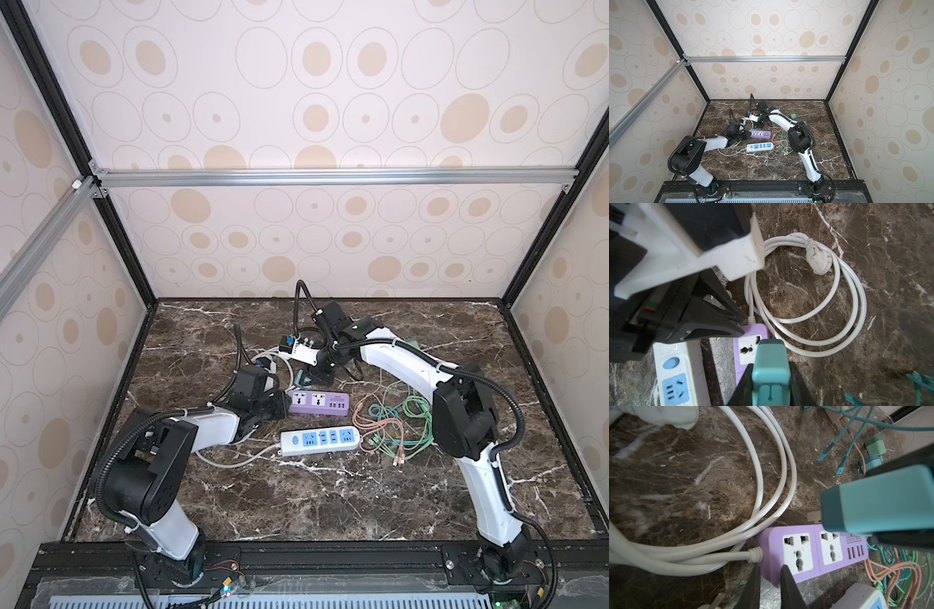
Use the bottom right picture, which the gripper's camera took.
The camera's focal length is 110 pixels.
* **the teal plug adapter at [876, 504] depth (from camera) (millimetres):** 53
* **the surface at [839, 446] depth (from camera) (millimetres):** 242
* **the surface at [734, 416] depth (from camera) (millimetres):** 115
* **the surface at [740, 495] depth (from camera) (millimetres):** 126
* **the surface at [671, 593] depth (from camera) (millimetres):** 87
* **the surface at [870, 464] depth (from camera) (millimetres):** 249
